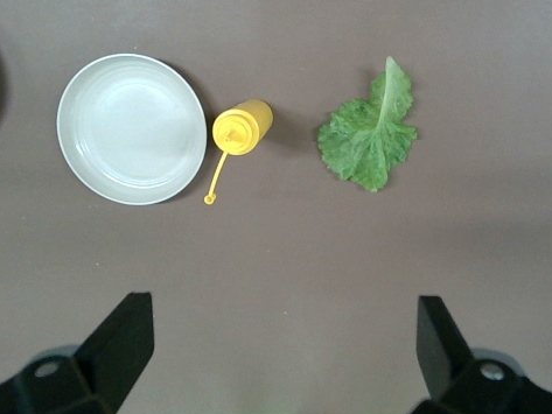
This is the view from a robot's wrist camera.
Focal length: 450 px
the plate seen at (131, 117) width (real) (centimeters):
19.9
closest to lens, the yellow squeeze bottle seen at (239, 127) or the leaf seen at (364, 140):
yellow squeeze bottle
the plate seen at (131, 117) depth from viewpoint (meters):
0.598
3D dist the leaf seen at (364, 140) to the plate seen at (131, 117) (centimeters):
31.0
